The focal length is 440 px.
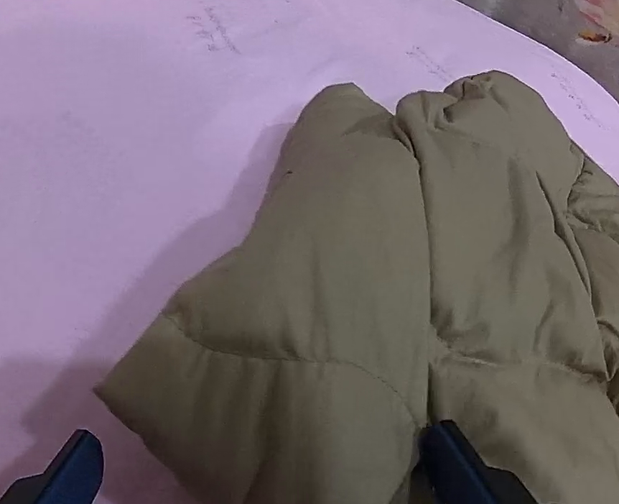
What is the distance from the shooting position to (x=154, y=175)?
201 millimetres

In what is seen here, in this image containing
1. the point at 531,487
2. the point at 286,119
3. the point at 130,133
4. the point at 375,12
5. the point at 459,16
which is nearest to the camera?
the point at 531,487

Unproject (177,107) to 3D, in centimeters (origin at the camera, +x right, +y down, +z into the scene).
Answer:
(-7.4, -8.6, 24.0)

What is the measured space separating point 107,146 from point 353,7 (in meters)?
0.33

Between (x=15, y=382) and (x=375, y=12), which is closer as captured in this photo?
(x=15, y=382)

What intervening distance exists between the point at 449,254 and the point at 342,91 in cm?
12.3

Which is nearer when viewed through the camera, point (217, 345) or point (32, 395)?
point (217, 345)

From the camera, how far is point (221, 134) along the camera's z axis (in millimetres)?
232

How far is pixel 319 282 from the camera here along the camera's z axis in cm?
10.8

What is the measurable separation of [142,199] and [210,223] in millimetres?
34

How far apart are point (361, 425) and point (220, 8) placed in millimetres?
362

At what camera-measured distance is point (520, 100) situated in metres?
0.21

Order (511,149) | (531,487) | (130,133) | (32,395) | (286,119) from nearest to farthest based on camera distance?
(531,487) → (32,395) → (511,149) → (130,133) → (286,119)

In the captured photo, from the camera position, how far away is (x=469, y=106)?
18.0 cm

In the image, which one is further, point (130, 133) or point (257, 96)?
point (257, 96)

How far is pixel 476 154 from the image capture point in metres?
0.16

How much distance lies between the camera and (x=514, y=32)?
54.4 centimetres

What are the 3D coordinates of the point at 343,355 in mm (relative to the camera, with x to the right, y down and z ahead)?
(8, 24, 103)

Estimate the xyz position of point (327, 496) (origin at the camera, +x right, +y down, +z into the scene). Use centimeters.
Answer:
(0.5, 5.4, 8.8)

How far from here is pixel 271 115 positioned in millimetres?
254

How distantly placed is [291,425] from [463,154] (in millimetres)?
114

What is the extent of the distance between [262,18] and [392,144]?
0.879 ft

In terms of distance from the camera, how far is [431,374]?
0.12m
